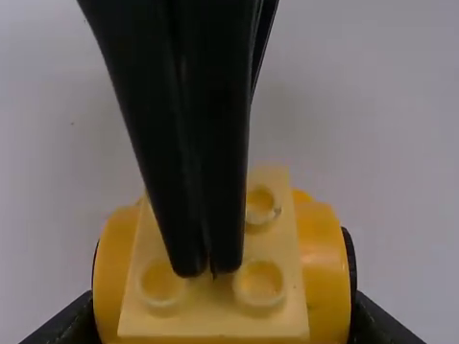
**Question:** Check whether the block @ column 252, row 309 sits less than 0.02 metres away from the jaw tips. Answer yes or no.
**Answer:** No

